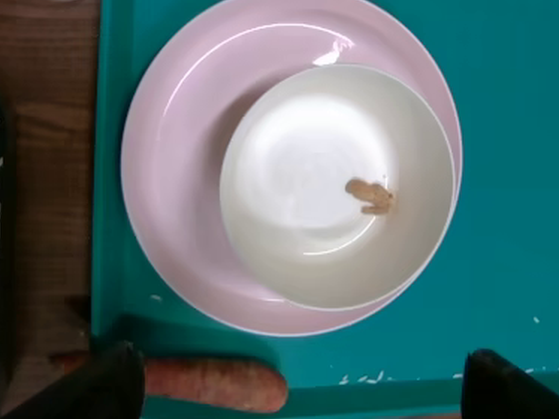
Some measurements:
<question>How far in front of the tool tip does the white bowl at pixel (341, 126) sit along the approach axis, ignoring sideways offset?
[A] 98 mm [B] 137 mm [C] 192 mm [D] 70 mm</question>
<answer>C</answer>
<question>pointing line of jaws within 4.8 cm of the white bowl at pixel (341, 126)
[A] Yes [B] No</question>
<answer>A</answer>
